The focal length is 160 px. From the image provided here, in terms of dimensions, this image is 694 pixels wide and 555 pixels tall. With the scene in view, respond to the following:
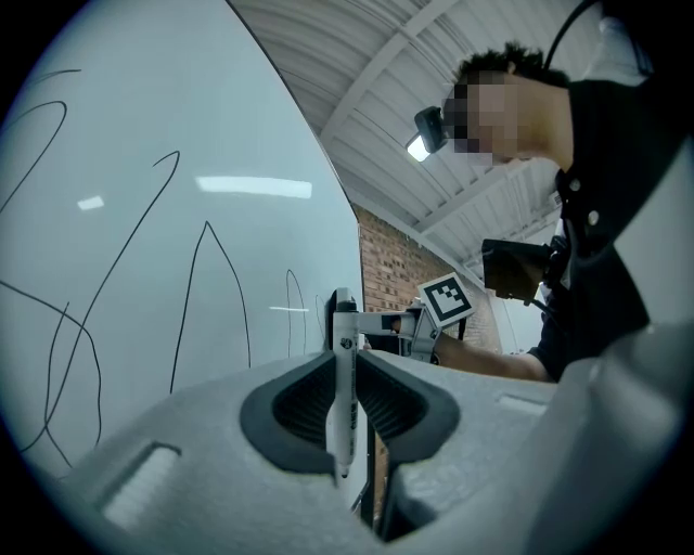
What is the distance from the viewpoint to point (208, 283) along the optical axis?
0.10 metres

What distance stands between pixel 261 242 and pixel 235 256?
38 millimetres

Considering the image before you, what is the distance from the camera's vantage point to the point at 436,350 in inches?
7.98

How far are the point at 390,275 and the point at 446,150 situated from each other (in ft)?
4.87

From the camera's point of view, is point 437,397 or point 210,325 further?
point 210,325

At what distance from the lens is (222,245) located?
0.376 feet

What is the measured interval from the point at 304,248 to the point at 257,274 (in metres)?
0.10

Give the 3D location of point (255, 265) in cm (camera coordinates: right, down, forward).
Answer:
(-9.0, -1.1, 14.6)

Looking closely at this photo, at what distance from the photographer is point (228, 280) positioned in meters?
0.12

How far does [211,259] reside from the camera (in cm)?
10.4

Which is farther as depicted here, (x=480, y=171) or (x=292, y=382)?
(x=480, y=171)

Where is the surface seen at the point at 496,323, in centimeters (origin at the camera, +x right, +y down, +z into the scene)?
(317.1, 101.9, 273.6)

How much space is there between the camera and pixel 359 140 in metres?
1.30

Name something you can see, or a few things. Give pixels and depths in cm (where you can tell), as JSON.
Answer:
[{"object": "thin white marker", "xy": [344, 374], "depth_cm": 9.9}, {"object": "person", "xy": [607, 218]}]

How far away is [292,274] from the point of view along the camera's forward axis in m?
0.20

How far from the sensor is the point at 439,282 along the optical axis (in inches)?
8.42

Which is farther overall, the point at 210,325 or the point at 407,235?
the point at 407,235

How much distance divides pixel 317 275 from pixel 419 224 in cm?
242.3
